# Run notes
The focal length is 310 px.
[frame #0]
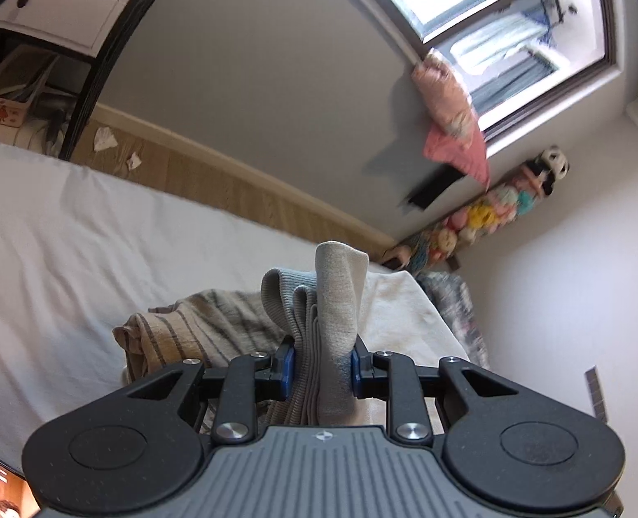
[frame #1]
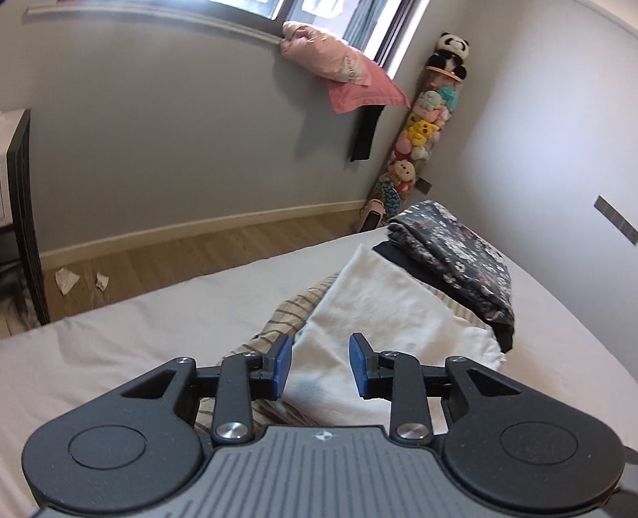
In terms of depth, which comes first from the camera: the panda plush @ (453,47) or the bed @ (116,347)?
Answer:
bed
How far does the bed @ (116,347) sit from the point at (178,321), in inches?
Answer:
4.0
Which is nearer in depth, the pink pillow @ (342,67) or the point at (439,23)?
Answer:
pink pillow @ (342,67)
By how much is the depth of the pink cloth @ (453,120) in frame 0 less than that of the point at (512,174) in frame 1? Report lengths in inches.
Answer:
23.2
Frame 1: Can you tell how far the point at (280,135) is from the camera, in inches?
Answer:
51.5
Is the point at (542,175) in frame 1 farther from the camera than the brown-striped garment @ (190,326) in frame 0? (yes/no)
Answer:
Yes
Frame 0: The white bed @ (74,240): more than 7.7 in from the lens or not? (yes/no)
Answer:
Yes
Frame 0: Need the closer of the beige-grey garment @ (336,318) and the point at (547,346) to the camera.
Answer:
beige-grey garment @ (336,318)
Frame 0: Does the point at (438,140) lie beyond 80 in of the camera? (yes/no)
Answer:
No
